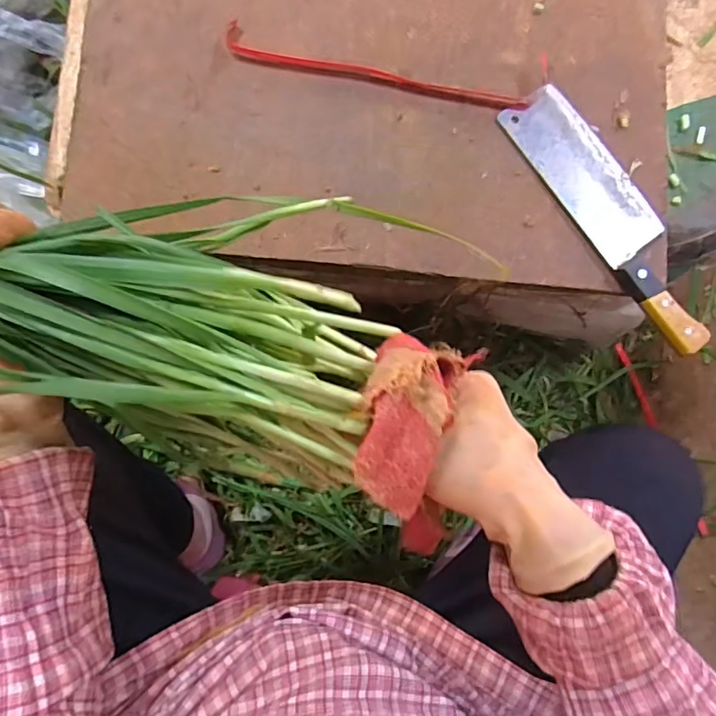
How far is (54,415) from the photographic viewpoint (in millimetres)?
309

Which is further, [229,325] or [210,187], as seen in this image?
[210,187]

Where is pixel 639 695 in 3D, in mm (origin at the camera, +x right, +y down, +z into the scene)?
(156, 186, 267)

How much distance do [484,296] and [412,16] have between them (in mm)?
292

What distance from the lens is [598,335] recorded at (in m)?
0.722

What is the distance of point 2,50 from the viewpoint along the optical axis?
770 mm

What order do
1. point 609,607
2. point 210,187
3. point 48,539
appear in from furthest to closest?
point 210,187 > point 48,539 > point 609,607

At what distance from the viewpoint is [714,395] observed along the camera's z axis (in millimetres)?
845

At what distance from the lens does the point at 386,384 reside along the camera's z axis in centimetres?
25.0

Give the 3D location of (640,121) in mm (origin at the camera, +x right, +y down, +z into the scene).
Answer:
(264, -219, 490)

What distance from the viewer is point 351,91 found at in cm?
47.3

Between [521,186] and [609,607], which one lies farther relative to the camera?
[521,186]

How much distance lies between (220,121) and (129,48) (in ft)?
0.317

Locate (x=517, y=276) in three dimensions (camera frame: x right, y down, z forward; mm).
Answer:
(140, -70, 454)

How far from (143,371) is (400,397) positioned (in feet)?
0.421

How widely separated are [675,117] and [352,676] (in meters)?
0.570

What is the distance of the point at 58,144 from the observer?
47.1cm

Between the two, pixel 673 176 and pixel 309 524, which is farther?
pixel 309 524

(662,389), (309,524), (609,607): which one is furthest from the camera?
(662,389)

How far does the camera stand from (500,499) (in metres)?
0.274

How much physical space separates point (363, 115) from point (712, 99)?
13.58 inches

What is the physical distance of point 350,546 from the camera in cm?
67.0

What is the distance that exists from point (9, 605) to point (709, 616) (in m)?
1.012
